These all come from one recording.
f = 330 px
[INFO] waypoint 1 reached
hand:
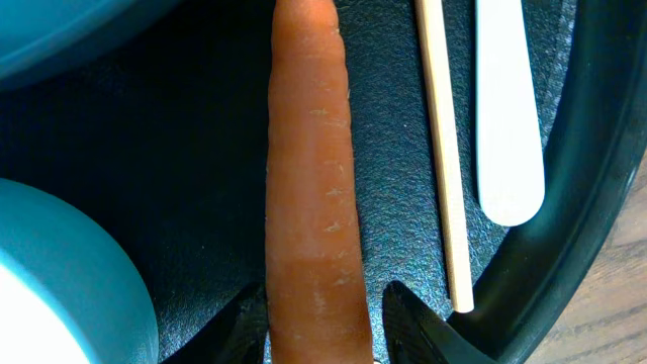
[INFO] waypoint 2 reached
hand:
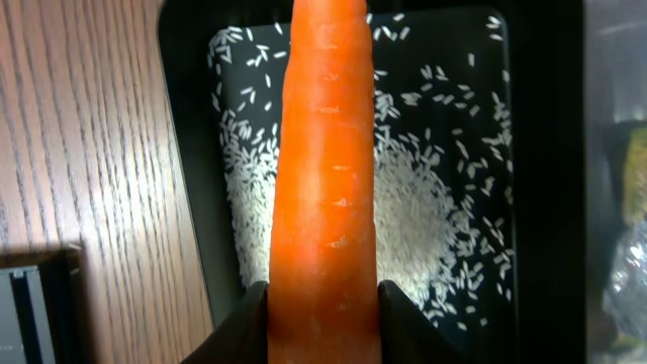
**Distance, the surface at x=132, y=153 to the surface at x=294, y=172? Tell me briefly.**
Just about 13.0 cm.

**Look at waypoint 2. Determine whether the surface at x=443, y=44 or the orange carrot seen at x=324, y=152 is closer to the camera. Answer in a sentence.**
The nearer one is the orange carrot seen at x=324, y=152.

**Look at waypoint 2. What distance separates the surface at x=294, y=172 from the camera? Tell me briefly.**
About 8.6 cm.

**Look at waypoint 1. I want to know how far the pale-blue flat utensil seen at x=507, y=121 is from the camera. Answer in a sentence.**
It's roughly 10.3 cm from the lens.

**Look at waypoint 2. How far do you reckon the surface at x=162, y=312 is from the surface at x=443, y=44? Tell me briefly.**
roughly 22.3 cm

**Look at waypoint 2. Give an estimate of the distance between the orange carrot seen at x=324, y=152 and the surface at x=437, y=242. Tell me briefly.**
approx 14.3 cm

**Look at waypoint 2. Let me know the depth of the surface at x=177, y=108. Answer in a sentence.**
The depth is 16.4 cm.

